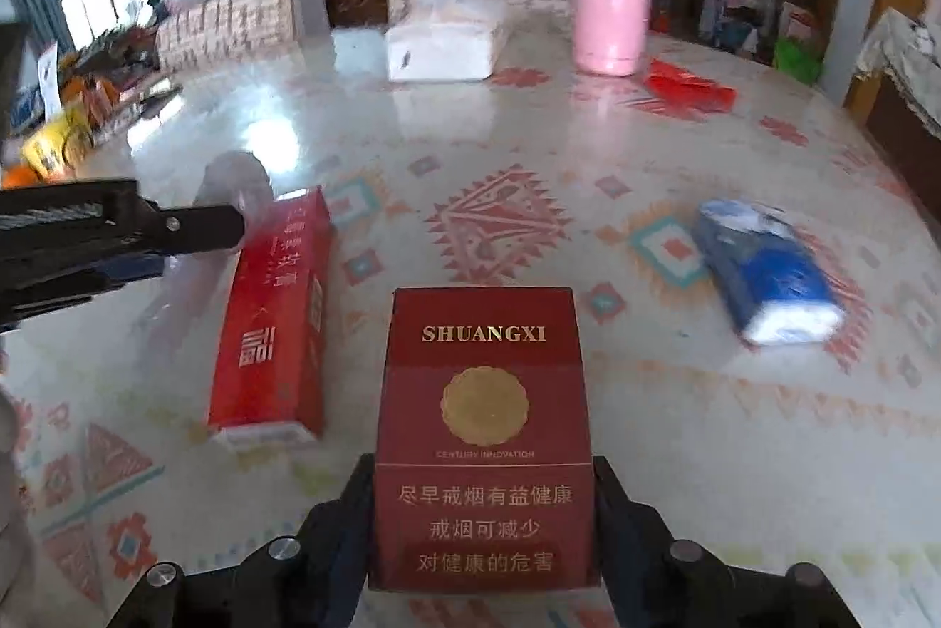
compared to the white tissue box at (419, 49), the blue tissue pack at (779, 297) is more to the right in this shot.
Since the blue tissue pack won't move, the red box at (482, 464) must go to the right in the image to meet it.
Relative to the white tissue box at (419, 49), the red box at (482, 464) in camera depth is closer.
